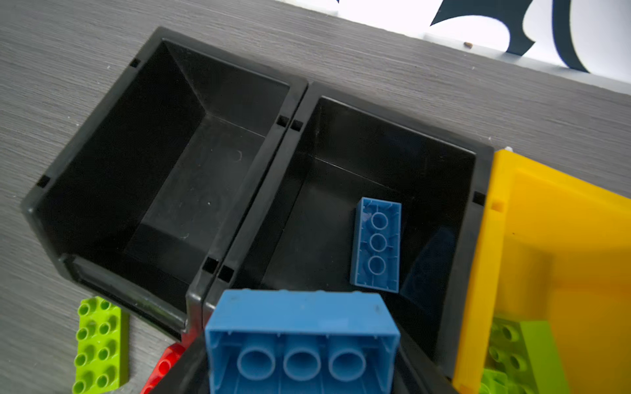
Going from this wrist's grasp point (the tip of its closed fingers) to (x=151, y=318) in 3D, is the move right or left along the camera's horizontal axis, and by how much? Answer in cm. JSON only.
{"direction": "left", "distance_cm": 10.2}

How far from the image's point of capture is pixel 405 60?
0.261 metres

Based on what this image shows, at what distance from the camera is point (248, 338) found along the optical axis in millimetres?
66

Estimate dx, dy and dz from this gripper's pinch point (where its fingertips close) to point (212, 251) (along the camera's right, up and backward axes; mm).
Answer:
(-47, 24, -22)

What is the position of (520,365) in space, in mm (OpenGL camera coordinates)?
(141, -102, -143)

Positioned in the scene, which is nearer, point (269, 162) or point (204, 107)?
point (269, 162)

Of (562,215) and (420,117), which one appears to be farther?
(420,117)

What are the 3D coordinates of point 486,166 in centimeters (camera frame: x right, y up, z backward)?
(10.7, 1.7, -12.8)

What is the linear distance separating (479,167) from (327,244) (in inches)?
4.60

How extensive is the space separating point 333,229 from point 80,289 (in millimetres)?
221

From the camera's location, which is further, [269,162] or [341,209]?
[341,209]

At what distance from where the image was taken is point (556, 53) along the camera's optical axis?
266mm

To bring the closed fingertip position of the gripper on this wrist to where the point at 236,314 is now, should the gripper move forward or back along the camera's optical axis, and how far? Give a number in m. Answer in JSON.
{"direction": "back", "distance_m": 0.027}

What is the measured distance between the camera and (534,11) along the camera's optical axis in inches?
9.53

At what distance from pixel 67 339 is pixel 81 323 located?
0.024 m

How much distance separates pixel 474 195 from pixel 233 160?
0.191 m

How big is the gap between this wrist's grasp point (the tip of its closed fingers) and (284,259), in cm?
9.4

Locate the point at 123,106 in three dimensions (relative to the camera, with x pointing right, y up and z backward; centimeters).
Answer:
(-12.2, 5.9, -15.0)

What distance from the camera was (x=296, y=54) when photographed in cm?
26.4

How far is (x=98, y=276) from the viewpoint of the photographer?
15.0cm

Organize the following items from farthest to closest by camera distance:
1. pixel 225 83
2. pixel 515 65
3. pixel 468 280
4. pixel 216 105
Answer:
pixel 515 65
pixel 216 105
pixel 225 83
pixel 468 280

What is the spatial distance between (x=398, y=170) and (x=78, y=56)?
38.3 cm

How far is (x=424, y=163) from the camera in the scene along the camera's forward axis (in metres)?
0.155

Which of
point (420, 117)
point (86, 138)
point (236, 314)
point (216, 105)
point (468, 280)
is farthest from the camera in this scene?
point (420, 117)

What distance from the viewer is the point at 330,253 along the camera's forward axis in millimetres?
188

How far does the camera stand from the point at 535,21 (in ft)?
0.813

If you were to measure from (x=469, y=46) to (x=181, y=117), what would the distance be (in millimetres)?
354
